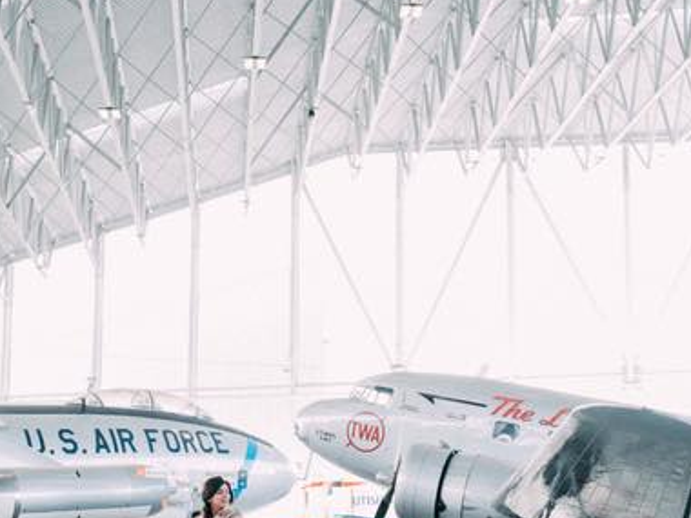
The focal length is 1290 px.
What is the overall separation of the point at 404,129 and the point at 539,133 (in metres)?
3.58

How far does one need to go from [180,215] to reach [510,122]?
9.55 metres

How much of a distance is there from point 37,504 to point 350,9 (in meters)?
15.0

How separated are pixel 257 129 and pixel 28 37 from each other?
345 inches

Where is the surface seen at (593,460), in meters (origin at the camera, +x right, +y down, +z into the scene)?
(2.75, 2.24, 14.26)

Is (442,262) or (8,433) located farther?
(442,262)

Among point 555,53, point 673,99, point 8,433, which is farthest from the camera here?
point 673,99

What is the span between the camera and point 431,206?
116ft

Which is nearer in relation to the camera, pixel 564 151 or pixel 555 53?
pixel 555 53

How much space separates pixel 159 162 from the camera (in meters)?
34.0

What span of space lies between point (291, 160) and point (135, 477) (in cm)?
1983

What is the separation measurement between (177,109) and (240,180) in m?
4.25

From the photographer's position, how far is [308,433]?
18.3 metres

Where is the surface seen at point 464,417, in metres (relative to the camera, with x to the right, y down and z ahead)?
(1.58, 2.11, 17.09)

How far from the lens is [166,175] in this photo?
34.8 meters

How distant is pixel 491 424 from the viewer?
55.3ft

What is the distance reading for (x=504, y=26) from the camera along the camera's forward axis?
30.2 meters

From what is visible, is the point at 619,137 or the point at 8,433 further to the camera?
the point at 619,137

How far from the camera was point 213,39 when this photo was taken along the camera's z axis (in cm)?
2736

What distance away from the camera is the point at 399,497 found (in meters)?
16.1

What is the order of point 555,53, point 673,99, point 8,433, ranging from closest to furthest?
1. point 8,433
2. point 555,53
3. point 673,99

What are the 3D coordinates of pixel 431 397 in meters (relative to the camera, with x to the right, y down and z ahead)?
(1.17, 1.88, 17.48)

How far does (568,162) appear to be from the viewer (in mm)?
35448
